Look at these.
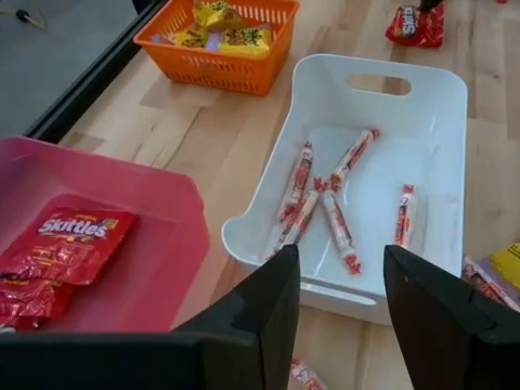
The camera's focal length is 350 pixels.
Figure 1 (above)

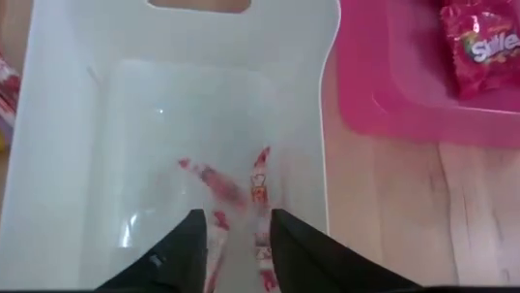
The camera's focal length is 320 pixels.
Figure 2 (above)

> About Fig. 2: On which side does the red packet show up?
Right.
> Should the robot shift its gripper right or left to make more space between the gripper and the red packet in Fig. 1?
Right.
